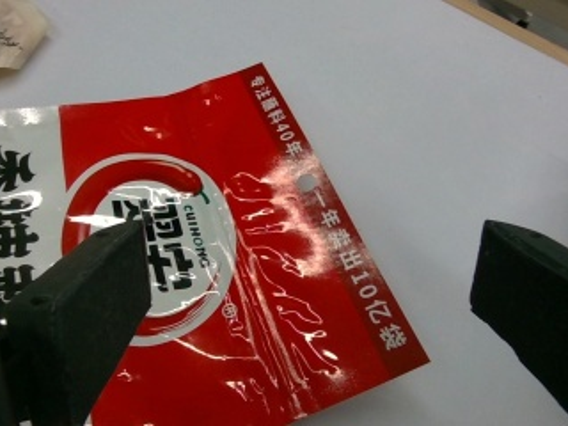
### What's the depth of point (359,331) in this frame?
roughly 129 millimeters

### Which has the larger depth value, point (119,146) or the red packet seen at (258,267)?
point (119,146)

### Tell which is farther away: point (196,220) or point (334,87).
point (334,87)

